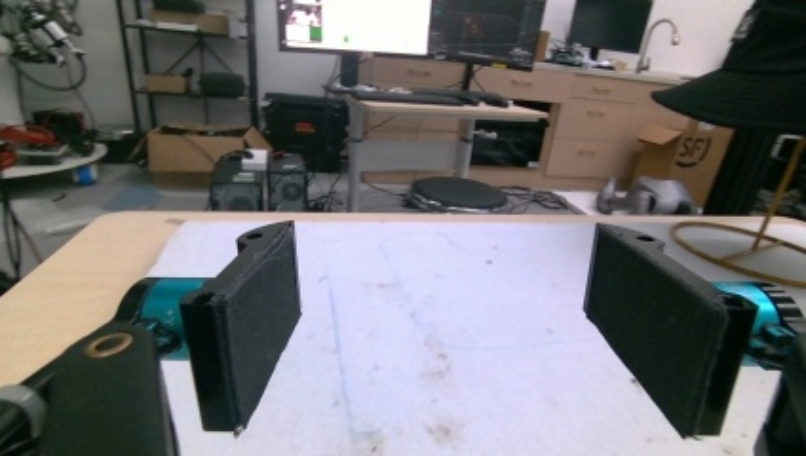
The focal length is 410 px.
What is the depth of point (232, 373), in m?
0.069
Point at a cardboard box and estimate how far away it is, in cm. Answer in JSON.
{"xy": [179, 145], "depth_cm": 221.0}
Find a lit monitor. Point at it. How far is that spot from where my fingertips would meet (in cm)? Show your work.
Where the fingertips would meet: at (438, 254), depth ≈ 11.4 cm
Lit monitor: at (356, 25), depth ≈ 159.4 cm
Ahead = object depth − fingertip depth = 159.4 − 11.4 = 148.0 cm
Right of the fingertips ≈ -19.1 cm
Down from the fingertips ≈ -79.1 cm
Total distance = √(ahead² + right² + down²) = √(148.0² + (-19.1)² + (-79.1)²) = 168.9 cm
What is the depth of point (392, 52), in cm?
168.9
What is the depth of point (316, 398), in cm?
20.8
